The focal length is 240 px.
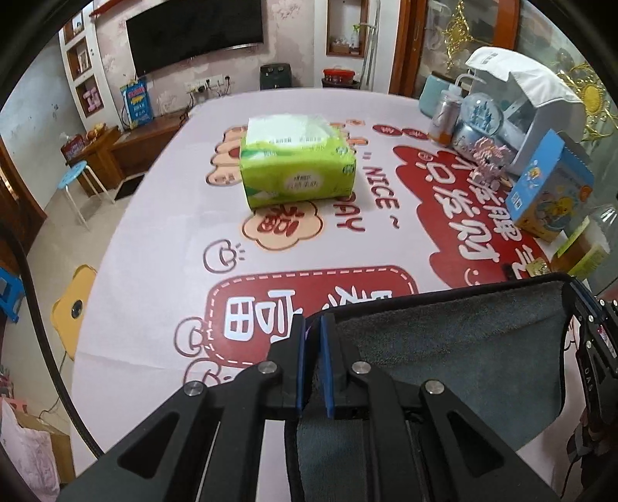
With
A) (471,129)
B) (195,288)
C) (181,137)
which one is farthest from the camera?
(181,137)

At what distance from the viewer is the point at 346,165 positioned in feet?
0.84

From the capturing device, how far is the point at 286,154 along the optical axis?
0.25 meters

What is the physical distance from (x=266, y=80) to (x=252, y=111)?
1.25 m

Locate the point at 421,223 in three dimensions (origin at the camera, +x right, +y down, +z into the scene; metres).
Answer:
(0.148, -0.051, 0.283)

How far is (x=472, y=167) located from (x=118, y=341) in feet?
2.12

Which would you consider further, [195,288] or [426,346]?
[195,288]

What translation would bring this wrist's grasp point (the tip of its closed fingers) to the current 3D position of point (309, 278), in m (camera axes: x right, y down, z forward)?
(0.002, -0.018, 0.107)

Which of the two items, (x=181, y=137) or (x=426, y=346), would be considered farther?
(x=181, y=137)

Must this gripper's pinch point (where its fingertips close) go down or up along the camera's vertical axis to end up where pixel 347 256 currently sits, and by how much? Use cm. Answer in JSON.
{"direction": "up", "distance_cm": 4.0}

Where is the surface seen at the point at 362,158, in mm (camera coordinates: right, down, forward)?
(90, -171, 360)

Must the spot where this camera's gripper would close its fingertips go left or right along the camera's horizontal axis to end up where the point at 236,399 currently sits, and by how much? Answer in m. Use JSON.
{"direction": "left", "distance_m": 0.022}

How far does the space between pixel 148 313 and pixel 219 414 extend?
0.20 meters

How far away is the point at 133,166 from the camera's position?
1.57 meters

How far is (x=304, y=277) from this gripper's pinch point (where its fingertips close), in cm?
10.9

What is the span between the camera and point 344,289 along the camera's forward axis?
23.0 cm

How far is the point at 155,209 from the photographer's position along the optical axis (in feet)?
0.98

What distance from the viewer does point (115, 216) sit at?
1.36 m

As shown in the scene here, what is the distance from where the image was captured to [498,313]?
18.5 cm

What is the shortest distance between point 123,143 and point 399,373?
7.488 feet

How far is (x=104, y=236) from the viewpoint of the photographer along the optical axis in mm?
1254

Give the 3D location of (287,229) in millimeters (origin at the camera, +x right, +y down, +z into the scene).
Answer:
(-24, -38, 273)

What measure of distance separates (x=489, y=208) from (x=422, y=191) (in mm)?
137

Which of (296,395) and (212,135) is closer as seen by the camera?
(296,395)

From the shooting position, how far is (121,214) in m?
1.37

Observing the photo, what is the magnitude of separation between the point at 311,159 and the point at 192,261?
177 mm

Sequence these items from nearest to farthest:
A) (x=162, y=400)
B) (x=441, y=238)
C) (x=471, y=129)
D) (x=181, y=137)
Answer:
(x=162, y=400) < (x=441, y=238) < (x=471, y=129) < (x=181, y=137)
